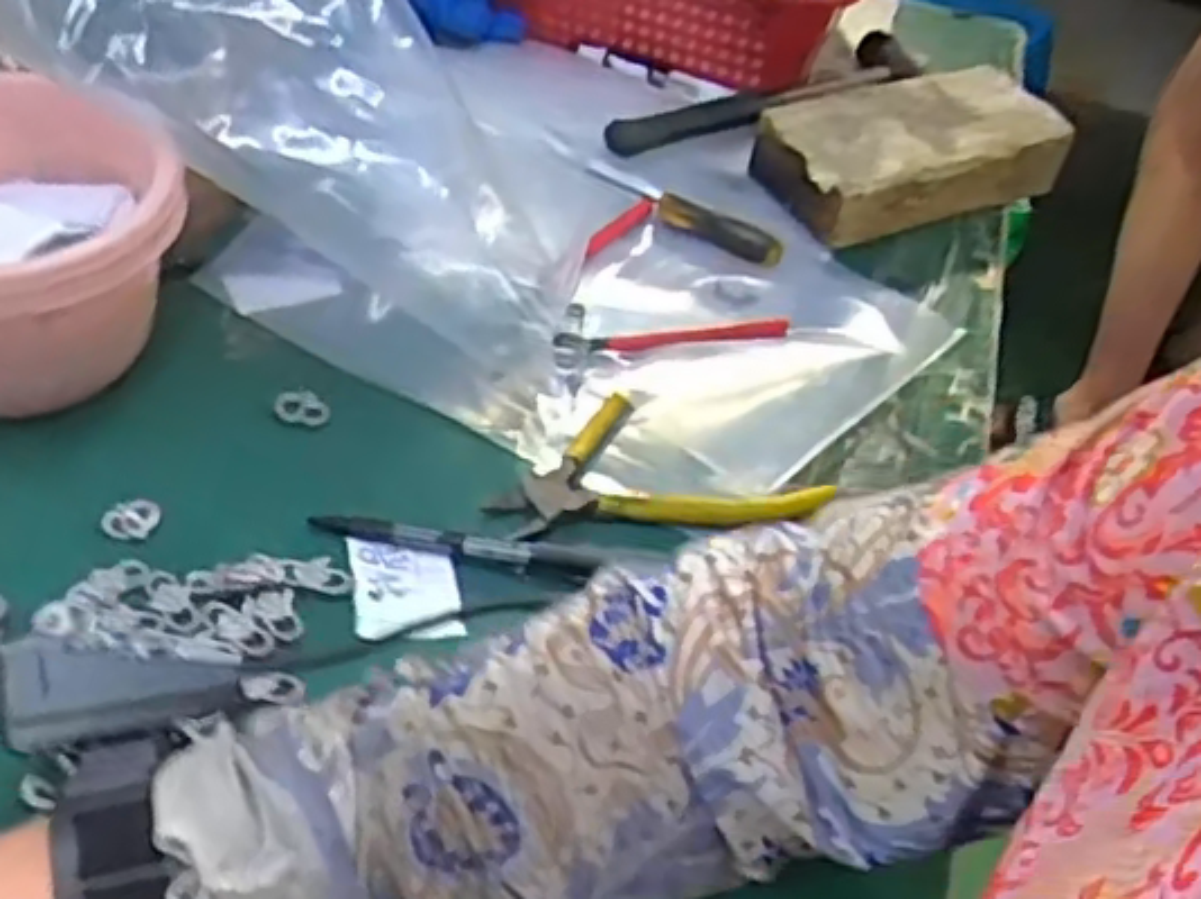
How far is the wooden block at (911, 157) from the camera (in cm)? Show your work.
Opposite edges: (764, 188), (1062, 114)
True size across the view ≈ 18.9 cm
Size in pixels = √((1062 - 764)² + (188 - 114)²) = 307 px
Focal length ≈ 1260 px
Depth = focal length · true size / size in pixels = 1260 · 18.9 / 307 = 77.6 cm
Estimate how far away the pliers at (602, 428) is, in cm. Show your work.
Opposite edges: (483, 509), (836, 486)
True size across the view ≈ 15.8 cm
Size in pixels = √((836 - 483)² + (509 - 486)²) = 354 px
Depth = focal length · true size / size in pixels = 1260 · 15.8 / 354 = 56.2 cm
